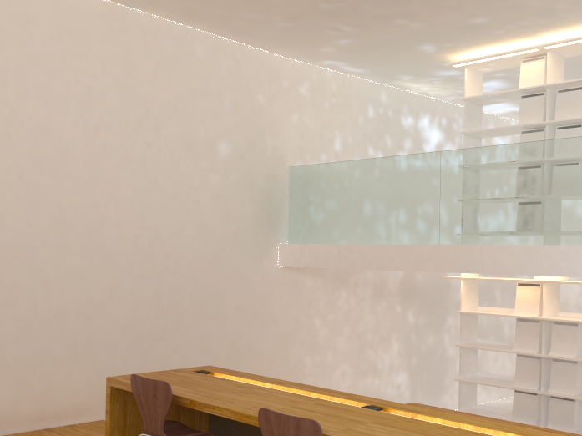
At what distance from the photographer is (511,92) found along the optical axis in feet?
22.3

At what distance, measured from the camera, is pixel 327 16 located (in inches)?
245

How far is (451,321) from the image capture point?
9.23m

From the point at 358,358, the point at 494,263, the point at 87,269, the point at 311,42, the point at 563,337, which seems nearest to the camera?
the point at 494,263

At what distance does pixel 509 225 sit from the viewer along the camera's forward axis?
5535 mm

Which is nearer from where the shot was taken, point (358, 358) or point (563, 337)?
point (563, 337)

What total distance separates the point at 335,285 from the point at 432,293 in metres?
1.72

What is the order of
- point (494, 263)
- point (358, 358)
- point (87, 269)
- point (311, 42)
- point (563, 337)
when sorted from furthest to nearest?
point (358, 358)
point (311, 42)
point (563, 337)
point (87, 269)
point (494, 263)

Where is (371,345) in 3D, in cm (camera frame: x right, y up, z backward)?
(90, -142, -819)

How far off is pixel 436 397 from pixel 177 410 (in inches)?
200

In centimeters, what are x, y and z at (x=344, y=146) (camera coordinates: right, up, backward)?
(57, 76, -795)

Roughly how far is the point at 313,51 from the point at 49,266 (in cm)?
319

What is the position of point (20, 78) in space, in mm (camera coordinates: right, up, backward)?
(-1988, 1025, -5589)

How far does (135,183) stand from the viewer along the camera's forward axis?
6.22 meters

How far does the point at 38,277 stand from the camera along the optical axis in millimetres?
5630

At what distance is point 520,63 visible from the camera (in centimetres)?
706

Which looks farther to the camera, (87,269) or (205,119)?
(205,119)

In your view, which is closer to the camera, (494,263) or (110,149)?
(494,263)

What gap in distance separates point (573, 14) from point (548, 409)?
3397 mm

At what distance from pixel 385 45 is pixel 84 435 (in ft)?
13.9

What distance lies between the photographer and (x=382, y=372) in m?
8.29

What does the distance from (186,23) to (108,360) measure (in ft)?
9.66

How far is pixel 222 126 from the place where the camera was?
685cm
